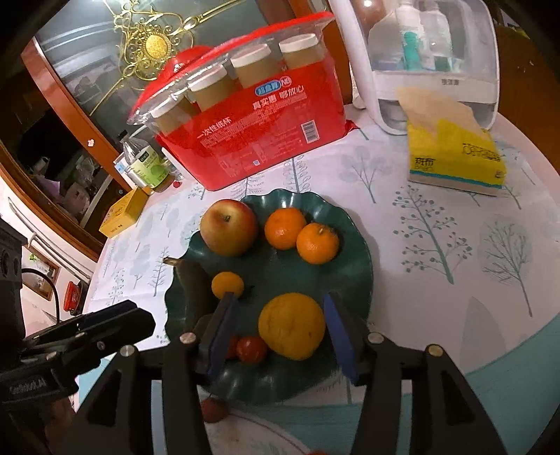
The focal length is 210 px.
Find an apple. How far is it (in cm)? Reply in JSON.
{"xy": [228, 226], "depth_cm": 22.5}
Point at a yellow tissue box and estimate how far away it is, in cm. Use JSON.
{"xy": [455, 157], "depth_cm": 16.5}
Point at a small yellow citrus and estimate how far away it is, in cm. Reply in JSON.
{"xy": [227, 284], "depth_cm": 21.5}
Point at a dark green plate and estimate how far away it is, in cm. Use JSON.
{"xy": [353, 280], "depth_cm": 17.9}
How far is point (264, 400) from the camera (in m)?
0.142
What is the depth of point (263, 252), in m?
0.247
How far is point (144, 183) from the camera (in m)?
0.492
